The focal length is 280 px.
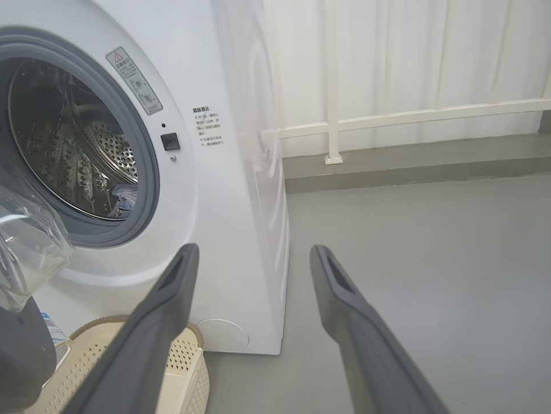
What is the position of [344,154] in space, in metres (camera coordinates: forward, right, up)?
(1.408, 0.317, 0.247)

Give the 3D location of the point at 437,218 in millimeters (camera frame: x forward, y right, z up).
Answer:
(977, 524, -41)

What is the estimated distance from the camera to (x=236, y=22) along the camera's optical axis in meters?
0.37

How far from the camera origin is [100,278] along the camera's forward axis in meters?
0.51

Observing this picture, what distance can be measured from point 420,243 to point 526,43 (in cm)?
88.8

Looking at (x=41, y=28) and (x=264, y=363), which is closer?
(x=41, y=28)

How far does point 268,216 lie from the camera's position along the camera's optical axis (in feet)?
1.77

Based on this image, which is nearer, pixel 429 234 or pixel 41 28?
pixel 41 28

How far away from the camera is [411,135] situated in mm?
1372

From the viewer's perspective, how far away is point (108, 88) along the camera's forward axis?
34.9 cm

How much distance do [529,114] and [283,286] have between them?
4.387 ft

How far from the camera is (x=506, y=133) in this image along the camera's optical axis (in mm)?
1335

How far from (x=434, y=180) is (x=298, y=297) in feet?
2.65

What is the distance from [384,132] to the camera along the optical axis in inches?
54.21

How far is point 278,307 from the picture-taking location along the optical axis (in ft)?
1.89

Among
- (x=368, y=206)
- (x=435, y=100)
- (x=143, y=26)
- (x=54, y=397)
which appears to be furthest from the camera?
(x=435, y=100)

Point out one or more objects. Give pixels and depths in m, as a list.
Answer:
- basket (177,368): 0.562 m
- white railing (395,115): 1.258 m

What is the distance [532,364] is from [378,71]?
3.561ft
